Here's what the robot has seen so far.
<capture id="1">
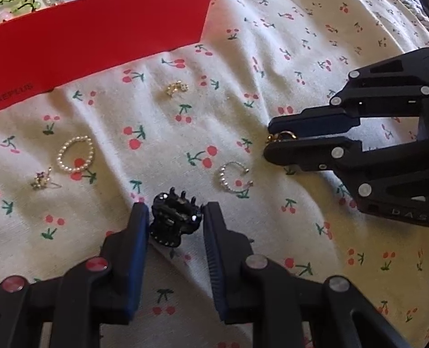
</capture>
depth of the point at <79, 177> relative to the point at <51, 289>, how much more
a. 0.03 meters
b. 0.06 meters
b. 0.06 meters

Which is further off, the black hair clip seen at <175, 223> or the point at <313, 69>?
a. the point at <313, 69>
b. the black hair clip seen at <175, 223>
a. the point at <313, 69>

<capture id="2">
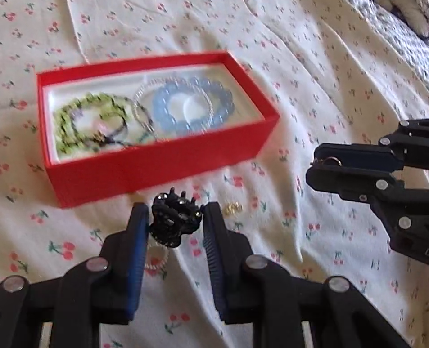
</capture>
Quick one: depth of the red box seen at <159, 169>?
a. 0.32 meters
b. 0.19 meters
b. 0.19 meters

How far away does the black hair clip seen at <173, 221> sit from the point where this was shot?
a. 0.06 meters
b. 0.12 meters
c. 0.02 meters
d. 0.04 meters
b. 0.12 meters

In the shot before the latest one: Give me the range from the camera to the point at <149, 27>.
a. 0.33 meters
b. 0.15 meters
b. 0.15 meters

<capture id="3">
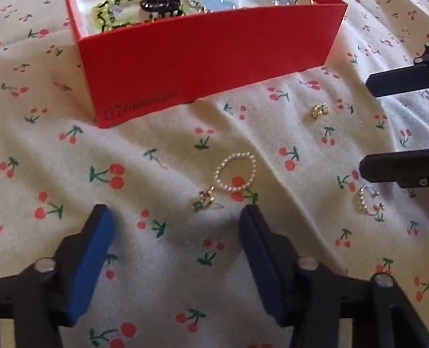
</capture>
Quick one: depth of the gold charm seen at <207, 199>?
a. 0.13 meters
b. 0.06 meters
a. 0.13 meters

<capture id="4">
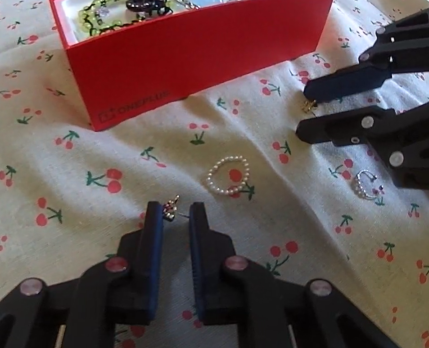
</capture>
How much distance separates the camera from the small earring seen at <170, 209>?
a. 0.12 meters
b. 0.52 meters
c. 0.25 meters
a. 0.12 meters

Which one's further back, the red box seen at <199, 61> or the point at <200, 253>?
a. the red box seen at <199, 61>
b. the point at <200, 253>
a. the red box seen at <199, 61>

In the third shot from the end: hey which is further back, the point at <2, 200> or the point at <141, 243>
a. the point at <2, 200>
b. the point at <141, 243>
a. the point at <2, 200>

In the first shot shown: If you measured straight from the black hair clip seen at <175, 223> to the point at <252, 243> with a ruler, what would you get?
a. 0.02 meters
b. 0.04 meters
b. 0.04 meters

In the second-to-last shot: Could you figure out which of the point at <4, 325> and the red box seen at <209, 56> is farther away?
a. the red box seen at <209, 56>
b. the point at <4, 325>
a. the red box seen at <209, 56>

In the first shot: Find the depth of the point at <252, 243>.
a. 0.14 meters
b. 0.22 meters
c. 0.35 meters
a. 0.14 meters

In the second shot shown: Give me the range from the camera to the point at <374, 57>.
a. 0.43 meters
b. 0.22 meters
a. 0.43 meters

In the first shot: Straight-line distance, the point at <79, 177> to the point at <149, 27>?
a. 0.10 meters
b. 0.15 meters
a. 0.10 meters

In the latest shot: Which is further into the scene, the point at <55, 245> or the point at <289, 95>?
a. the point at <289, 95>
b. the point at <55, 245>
a. the point at <289, 95>

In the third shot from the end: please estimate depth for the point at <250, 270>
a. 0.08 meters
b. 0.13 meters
a. 0.08 meters

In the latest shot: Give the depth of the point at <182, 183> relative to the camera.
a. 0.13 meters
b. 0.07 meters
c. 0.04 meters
a. 0.13 meters

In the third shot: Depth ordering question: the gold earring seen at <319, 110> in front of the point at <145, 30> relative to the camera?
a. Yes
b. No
b. No

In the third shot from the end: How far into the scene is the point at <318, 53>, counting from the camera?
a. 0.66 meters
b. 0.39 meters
b. 0.39 meters

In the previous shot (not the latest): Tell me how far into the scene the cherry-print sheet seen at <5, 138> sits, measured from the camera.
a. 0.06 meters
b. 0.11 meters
b. 0.11 meters

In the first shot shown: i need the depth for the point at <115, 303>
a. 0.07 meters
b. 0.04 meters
a. 0.07 meters

